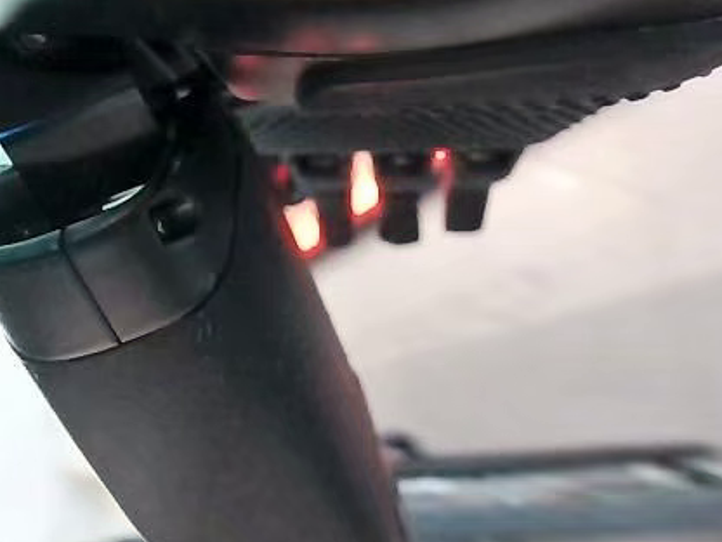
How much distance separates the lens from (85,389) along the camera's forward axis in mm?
56

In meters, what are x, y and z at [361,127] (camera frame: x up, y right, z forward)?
(0.020, 0.000, 0.077)

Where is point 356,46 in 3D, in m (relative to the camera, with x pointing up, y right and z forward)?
(0.021, -0.001, 0.051)

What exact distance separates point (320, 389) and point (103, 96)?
0.133 ft

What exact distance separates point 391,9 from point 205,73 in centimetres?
2.1

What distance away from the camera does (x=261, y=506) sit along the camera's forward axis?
66mm

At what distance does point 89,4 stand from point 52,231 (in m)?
0.022

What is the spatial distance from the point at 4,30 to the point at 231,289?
0.032 meters

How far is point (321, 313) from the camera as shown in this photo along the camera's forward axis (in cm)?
6.9

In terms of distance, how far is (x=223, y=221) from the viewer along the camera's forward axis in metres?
0.056

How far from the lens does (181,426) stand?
5.9 centimetres

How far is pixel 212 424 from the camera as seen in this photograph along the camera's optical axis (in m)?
0.060

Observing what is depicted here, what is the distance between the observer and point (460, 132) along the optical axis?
0.235 ft

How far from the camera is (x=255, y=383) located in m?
0.060

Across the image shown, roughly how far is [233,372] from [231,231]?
16mm

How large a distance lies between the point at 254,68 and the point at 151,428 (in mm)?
41

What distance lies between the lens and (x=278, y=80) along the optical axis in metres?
0.055

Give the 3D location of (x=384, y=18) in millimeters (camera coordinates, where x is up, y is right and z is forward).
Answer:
(22, 2, 48)
